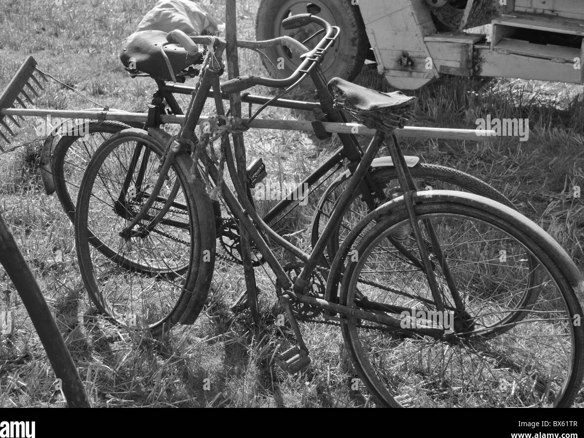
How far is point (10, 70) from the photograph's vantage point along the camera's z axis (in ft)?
20.3

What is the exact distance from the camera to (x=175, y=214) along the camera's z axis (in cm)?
373

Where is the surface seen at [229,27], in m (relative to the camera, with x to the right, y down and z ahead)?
(-0.27, -0.83, 2.76)

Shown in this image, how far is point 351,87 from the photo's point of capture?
267 cm

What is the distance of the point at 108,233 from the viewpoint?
12.7 feet

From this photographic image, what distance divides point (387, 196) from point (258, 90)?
344cm

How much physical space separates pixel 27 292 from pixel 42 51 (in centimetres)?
540

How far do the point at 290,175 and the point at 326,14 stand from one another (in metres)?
1.67

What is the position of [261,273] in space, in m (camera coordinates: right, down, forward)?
(-0.18, 0.32, 3.78)

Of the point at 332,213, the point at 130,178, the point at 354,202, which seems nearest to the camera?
the point at 332,213

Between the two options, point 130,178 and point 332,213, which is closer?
point 332,213

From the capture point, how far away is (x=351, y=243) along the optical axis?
263 centimetres

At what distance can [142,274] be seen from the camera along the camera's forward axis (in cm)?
372

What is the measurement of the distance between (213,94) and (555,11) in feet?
9.19

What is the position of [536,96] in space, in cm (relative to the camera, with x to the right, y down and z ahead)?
(203, -102, 533)

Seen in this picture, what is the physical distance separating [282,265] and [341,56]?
7.93 feet

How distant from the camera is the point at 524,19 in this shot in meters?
4.46

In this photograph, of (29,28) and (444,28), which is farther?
(29,28)

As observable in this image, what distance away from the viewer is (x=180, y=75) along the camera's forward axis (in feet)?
10.2

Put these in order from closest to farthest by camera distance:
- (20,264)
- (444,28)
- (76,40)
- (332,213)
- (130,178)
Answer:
(20,264), (332,213), (130,178), (444,28), (76,40)

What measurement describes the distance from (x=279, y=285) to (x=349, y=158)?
668 mm

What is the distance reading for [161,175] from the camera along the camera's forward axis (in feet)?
9.70

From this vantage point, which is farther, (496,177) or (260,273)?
(496,177)
